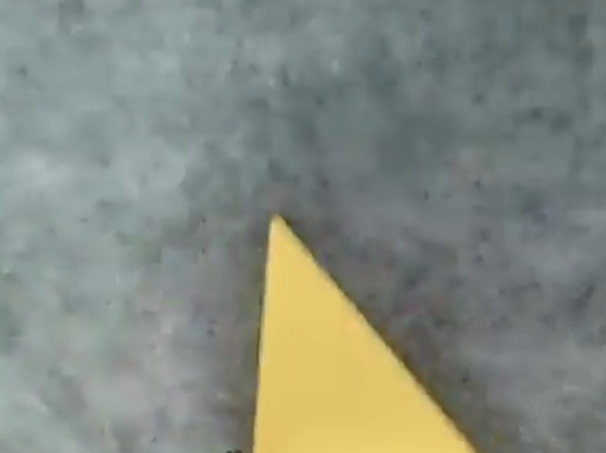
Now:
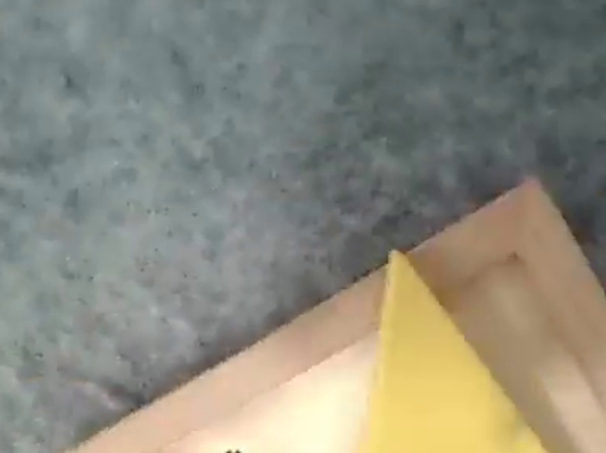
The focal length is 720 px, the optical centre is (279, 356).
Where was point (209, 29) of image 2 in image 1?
out of view
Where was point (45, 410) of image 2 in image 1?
out of view
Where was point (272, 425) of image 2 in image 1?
out of view
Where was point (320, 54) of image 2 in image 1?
out of view
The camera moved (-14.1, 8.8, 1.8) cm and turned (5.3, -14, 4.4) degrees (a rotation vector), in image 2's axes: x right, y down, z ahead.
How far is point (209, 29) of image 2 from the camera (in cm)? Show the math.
Match in image 1: out of view, so can't triangulate
Estimated depth: about 15.0 cm
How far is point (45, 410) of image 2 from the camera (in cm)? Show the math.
Match in image 1: out of view, so can't triangulate
Estimated depth: about 18.5 cm
